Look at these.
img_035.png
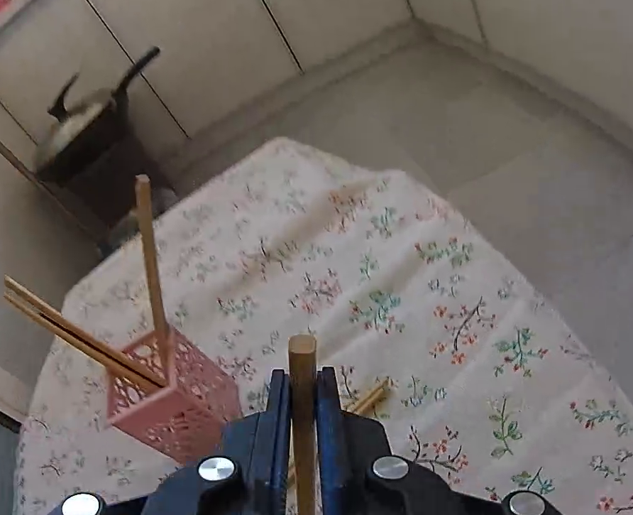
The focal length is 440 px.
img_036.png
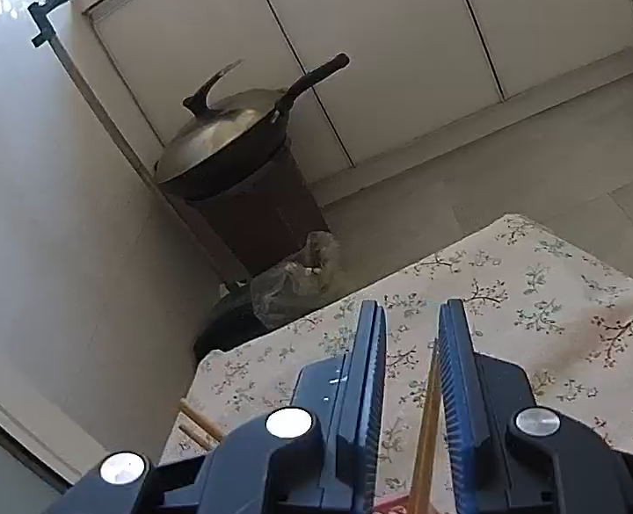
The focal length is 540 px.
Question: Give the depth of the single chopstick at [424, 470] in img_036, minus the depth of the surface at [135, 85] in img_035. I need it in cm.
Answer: -83.8

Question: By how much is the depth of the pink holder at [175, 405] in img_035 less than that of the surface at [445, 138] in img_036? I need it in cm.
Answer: 99.1

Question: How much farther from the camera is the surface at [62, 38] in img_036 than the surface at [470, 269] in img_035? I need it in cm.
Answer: 63.8

